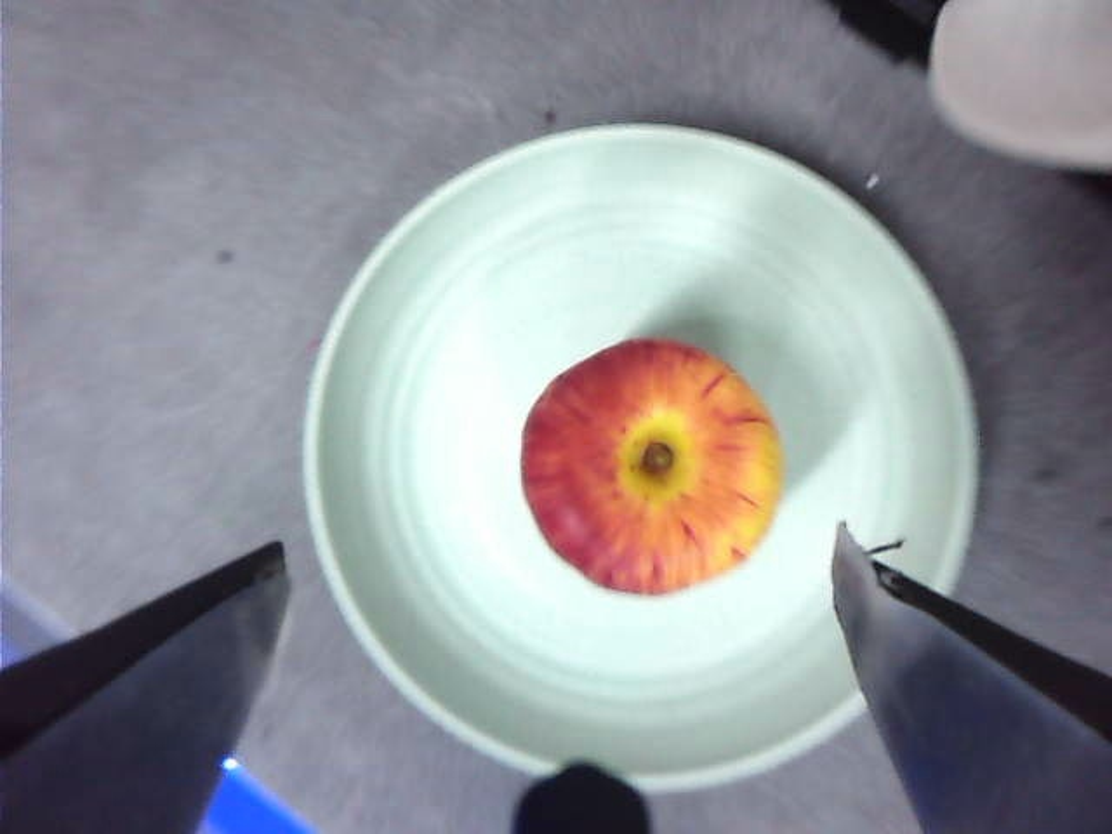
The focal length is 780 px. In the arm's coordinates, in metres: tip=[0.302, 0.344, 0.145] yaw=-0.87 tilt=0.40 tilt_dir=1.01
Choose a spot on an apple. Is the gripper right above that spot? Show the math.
Apple: at (654, 464)
Where the gripper would land: (597, 522)
Gap right in the image ≈ 0.014 m
Gap up in the image ≈ 0.015 m
Image right, in the arm's axes = (cos(yaw), sin(yaw)) = (cos(-0.87), sin(-0.87)) = (0.645, -0.764)
Image up, in the arm's axes = (-sin(yaw), cos(yaw)) = (0.764, 0.645)
Move = gap right × image right + gap up × image up = 0.014 × (0.645, -0.764) + 0.015 × (0.764, 0.645) = (0.020, -0.001) m
Target = tip + move = (0.302, 0.344) + (0.020, -0.001) = (0.322, 0.343) m
Length of the move = √(0.020² + (-0.001)²) = 0.02002 m
Lined up (within 0.02 m)? 0.02002 ≥ 0.02, so no
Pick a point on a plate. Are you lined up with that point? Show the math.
Plate: at (450, 330)
Where the gripper would land: (597, 522)
Gap right in the image ≈ -0.054 m
Gap up in the image ≈ 0.054 m
Image right, in the arm's axes = (cos(yaw), sin(yaw)) = (cos(-0.87), sin(-0.87)) = (0.645, -0.764)
Image up, in the arm's axes = (-sin(yaw), cos(yaw)) = (0.764, 0.645)
Move = gap right × image right + gap up × image up = -0.054 × (0.645, -0.764) + 0.054 × (0.764, 0.645) = (0.006, 0.076) m
Target = tip + move = (0.302, 0.344) + (0.006, 0.076) = (0.308, 0.420) m
Length of the move = √(0.006² + 0.076²) = 0.076 m
Lined up (within 0.02 m)? 0.076 ≥ 0.02, so no
